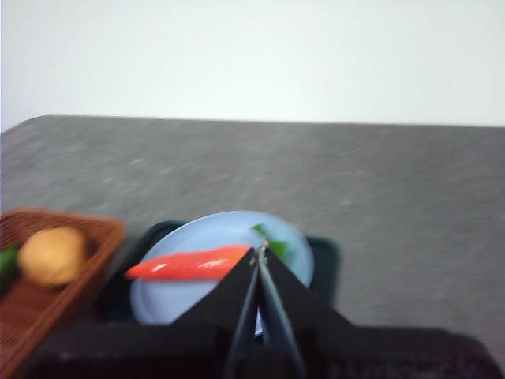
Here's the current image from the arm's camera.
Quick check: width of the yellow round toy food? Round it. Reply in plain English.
The real width of the yellow round toy food is roughly 3 in.
